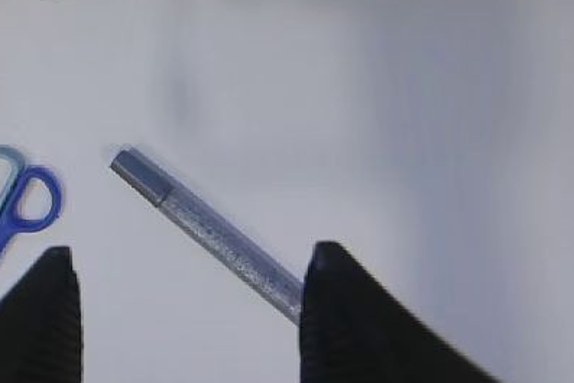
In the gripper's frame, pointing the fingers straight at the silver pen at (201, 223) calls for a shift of 1cm to the right and 12cm down.
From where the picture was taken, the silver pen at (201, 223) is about 35cm away.
